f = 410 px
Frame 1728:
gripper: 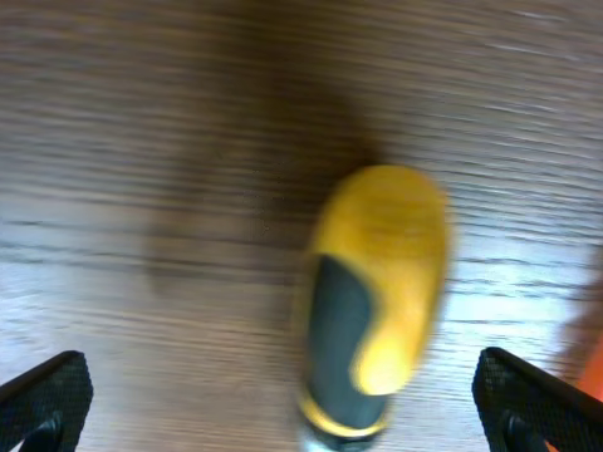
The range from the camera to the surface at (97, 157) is 0.091 metres.
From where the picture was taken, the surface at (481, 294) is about 0.115 metres away.
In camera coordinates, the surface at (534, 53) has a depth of 0.087 metres.
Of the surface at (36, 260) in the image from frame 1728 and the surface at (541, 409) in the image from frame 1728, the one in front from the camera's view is the surface at (541, 409) in the image from frame 1728.
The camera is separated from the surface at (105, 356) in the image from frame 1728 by 0.118 metres.
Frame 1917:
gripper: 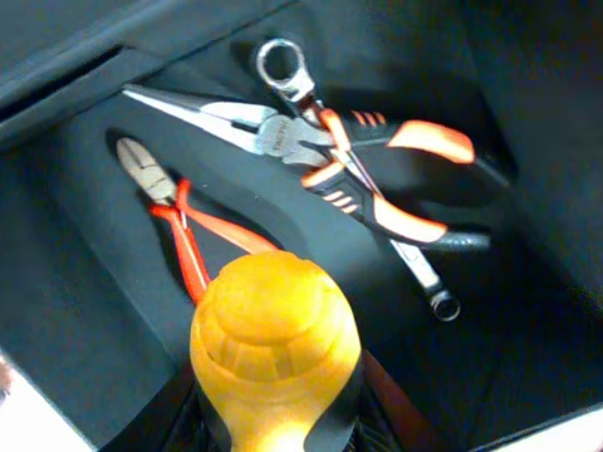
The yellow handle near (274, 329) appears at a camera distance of 0.068 metres.
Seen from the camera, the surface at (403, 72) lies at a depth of 0.179 metres.
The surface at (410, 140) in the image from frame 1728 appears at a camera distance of 0.094 metres.
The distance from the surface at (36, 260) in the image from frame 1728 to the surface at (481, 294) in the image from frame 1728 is 0.120 metres.
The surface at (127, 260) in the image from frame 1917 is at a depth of 0.193 metres.
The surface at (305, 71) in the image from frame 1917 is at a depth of 0.162 metres.
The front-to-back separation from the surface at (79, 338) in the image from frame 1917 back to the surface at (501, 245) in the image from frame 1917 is 0.065 metres.
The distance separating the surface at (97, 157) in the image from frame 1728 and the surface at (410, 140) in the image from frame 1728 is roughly 0.072 metres.
